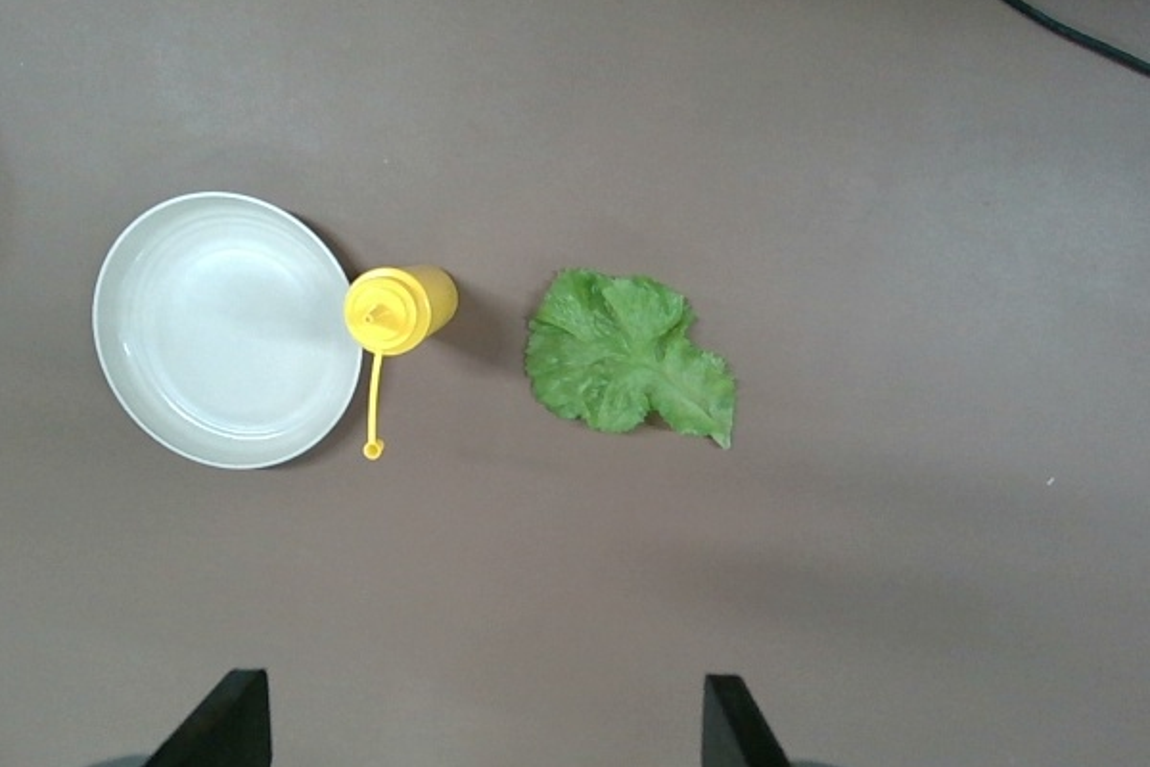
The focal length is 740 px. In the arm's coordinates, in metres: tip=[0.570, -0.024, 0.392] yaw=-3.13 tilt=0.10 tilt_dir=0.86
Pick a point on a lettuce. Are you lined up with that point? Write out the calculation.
Lettuce: pixel (621, 357)
Going straight down, the gripper lands at: (557, 401)
Error right in the image: about 0.046 m
Error up in the image: about 0.032 m
Image right, in the arm's axes = (cos(yaw), sin(yaw)) = (cos(-3.13), sin(-3.13)) = (-1.000, -0.012)
Image up, in the arm's axes = (-sin(yaw), cos(yaw)) = (0.012, -1.000)
Move = error right * image right + error up * image up = 0.046 * (-1.000, -0.012) + 0.032 * (0.012, -1.000) = (-0.046, -0.033) m
New position = tip + move = (0.570, -0.024) + (-0.046, -0.033) = (0.524, -0.057) m
Length of the move = sqrt((-0.046)^2 + (-0.033)^2) = 0.057 m
Lined up (within 0.02 m)? 0.057 >= 0.02, so no
